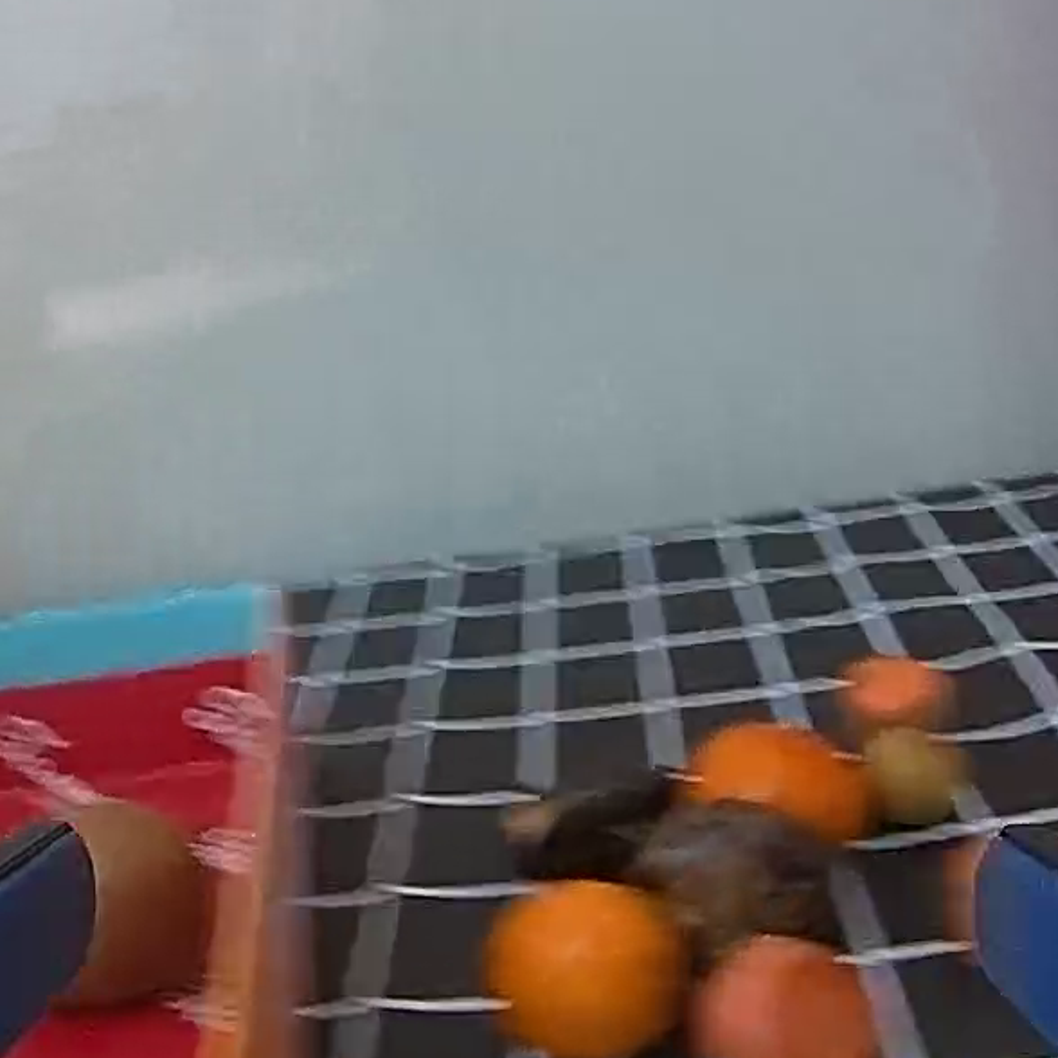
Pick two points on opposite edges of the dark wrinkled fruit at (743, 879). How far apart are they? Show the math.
Real size ≈ 3.9 cm
Endpoints: (654, 892), (830, 867)
Size in the image = √((830 − 654)² + (892 − 867)²) = 178 px
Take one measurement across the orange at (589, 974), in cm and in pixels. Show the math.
Real size ≈ 4.1 cm
Endpoints: (484, 974), (686, 974)
Size in the image = 686 − 484 = 202 px
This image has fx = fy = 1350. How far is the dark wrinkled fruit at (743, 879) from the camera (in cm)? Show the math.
Distance = focal length × real size ÷ size in the image = 1350 × 3.9 ÷ 178 = 29.6 cm
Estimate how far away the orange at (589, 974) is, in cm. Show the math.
Distance = focal length × real size ÷ size in the image = 1350 × 4.1 ÷ 202 = 27.4 cm
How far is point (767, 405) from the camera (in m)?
0.591
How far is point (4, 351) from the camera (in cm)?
58.5
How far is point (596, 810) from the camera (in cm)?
31.7
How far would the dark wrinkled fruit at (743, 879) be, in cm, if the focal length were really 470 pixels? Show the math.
Distance = focal length × real size ÷ size in the image = 470 × 3.9 ÷ 178 = 10.3 cm
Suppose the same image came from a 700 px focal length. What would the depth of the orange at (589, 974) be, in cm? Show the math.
Distance = focal length × real size ÷ size in the image = 700 × 4.1 ÷ 202 = 14.2 cm
